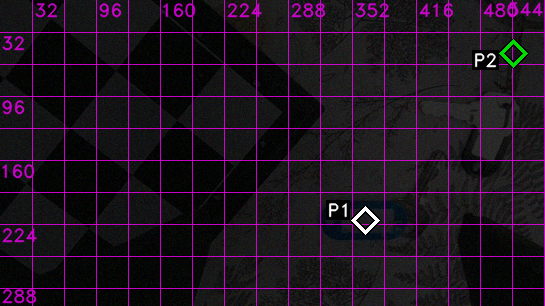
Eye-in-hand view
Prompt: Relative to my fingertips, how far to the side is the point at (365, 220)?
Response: Right: 1.8 centimeters

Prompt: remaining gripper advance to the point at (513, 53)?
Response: 12.7 centimeters

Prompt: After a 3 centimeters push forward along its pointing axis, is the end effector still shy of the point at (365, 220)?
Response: Yes

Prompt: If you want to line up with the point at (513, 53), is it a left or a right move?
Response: Right

